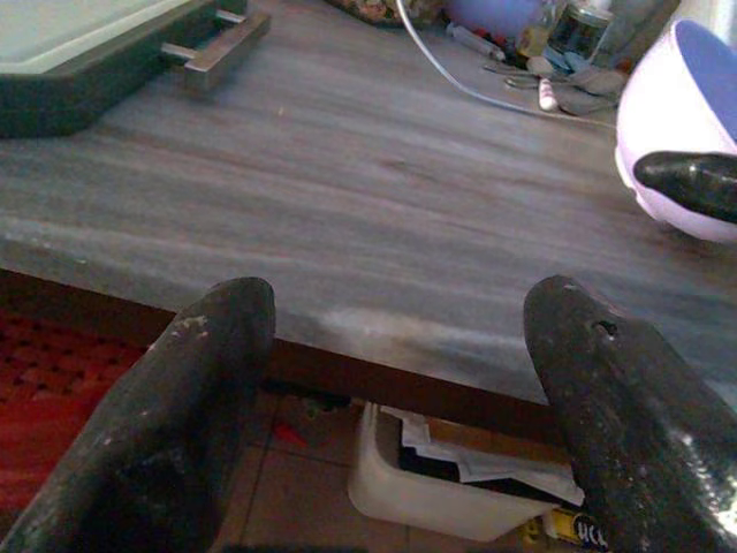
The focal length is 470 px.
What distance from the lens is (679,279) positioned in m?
0.24

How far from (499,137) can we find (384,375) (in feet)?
0.77

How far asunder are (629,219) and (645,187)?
37 mm

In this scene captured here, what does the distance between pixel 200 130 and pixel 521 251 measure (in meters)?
0.16

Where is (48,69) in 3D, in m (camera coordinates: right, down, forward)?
(-0.130, -0.083, 0.185)

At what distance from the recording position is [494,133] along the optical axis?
0.33m

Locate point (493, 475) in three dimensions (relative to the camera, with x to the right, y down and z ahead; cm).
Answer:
(17.4, 28.5, 66.4)

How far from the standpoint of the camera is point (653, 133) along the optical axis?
0.805 ft

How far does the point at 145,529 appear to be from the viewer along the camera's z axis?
5.7 centimetres

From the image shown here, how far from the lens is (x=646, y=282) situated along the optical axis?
0.753 ft

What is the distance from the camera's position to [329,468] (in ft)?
2.67

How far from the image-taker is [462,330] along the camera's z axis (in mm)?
171

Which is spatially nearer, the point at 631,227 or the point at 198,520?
the point at 198,520

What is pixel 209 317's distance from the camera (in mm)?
77

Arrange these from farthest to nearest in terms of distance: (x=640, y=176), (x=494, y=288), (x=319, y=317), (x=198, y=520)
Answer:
(x=640, y=176), (x=494, y=288), (x=319, y=317), (x=198, y=520)

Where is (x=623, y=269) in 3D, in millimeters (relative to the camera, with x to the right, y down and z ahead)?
(127, -4, 233)

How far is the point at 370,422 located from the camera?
0.69 meters

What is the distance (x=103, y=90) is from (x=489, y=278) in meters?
0.19

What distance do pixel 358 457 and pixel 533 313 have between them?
71.2 cm

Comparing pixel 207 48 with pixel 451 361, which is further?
pixel 207 48

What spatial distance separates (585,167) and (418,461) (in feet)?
1.59

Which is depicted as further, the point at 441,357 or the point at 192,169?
the point at 192,169

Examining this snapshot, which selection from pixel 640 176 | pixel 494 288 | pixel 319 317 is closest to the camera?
pixel 319 317
